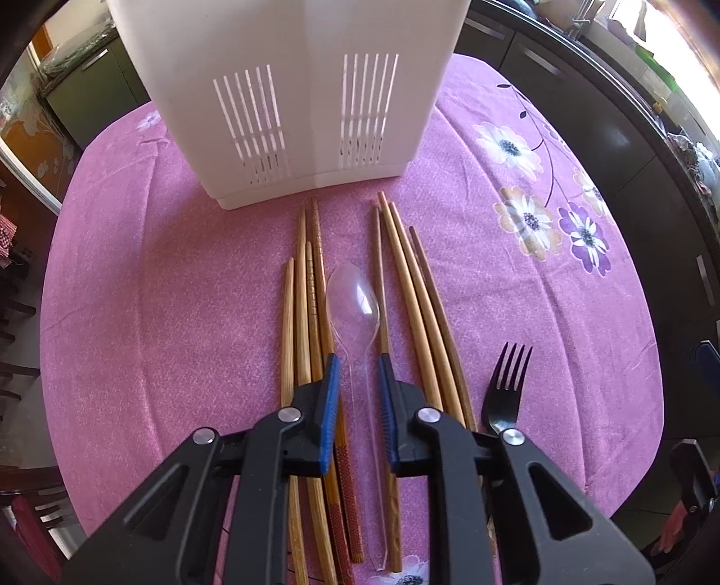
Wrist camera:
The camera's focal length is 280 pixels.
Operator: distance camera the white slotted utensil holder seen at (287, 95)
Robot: about 94 millimeters
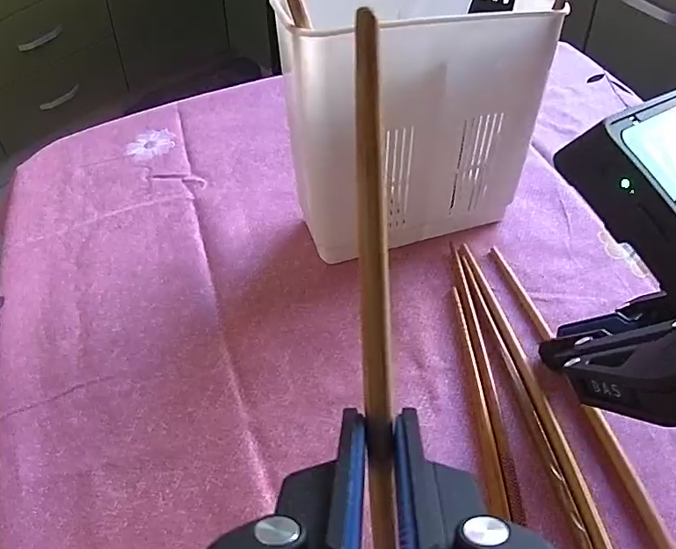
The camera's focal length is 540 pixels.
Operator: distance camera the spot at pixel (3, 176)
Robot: about 1541 millimeters
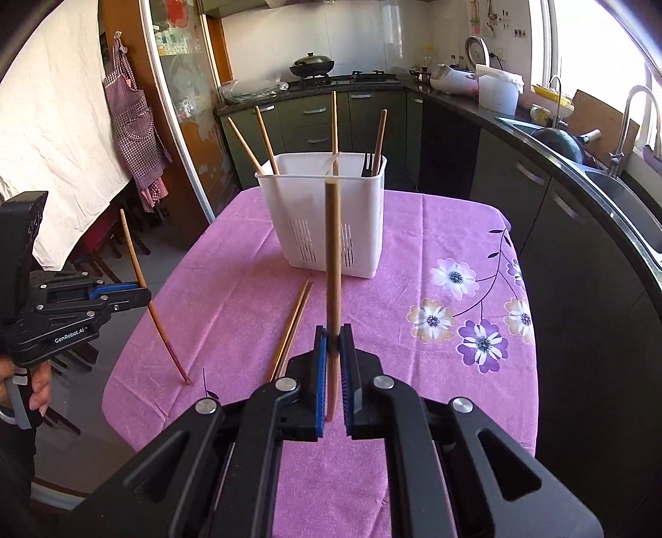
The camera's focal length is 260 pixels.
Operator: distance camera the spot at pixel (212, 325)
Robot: about 329 millimeters
